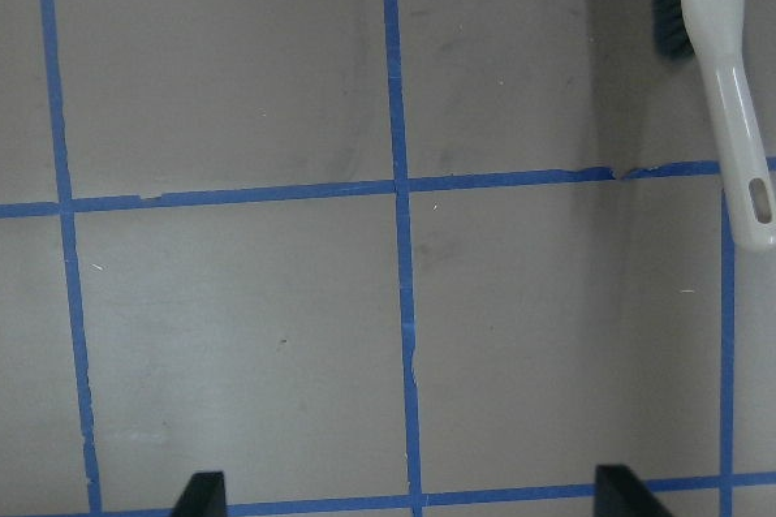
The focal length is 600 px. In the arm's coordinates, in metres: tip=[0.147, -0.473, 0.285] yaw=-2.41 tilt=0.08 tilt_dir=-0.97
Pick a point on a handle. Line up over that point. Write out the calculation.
Handle: at (748, 188)
Spot straight below the gripper: (378, 331)
Offset right in the image ≈ 0.217 m
Offset up in the image ≈ 0.092 m
Image right, in the arm's axes = (cos(yaw), sin(yaw)) = (cos(-2.41), sin(-2.41)) = (-0.744, -0.668)
Image up, in the arm's axes = (-sin(yaw), cos(yaw)) = (0.668, -0.744)
Move = offset right · image right + offset up · image up = 0.217 · (-0.744, -0.668) + 0.092 · (0.668, -0.744) = (-0.100, -0.213) m
Goal = tip + move = (0.147, -0.473) + (-0.100, -0.213) = (0.047, -0.686) m
Length of the move = √((-0.100)² + (-0.213)²) = 0.235 m
Lined up before moving (within 0.02 m)? 0.235 ≥ 0.02, so no
